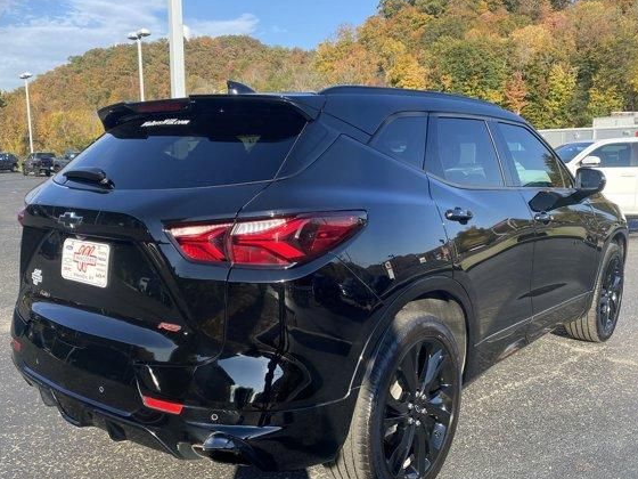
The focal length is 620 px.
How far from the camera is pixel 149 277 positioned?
2.26 meters

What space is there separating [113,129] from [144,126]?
25 centimetres

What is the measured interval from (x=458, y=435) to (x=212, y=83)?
3578cm

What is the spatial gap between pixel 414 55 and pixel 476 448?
7959cm

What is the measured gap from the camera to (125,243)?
2306 millimetres

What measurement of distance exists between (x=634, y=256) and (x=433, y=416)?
7883 mm

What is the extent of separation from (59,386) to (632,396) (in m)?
3.46

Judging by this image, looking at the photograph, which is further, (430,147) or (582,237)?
(582,237)

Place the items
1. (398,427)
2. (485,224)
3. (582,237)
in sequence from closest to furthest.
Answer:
(398,427), (485,224), (582,237)

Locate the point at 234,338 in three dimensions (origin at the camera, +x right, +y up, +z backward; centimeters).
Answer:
(-30, -34, -214)

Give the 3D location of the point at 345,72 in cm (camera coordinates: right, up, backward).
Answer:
(267, 1670, -6245)

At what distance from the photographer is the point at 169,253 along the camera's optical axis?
86.8 inches

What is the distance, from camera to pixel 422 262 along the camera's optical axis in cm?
267

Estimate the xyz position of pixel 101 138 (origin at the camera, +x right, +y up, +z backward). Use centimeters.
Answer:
(-108, 50, -306)

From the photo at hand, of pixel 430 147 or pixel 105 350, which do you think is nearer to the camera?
pixel 105 350

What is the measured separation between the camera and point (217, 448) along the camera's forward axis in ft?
7.03

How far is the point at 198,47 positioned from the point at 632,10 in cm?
5395

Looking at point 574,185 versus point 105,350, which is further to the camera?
point 574,185

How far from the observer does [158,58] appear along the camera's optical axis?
59.7m

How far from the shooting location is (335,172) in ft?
8.09

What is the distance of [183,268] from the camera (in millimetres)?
2181

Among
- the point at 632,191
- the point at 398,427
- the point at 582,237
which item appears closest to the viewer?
the point at 398,427

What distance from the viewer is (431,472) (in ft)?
9.32
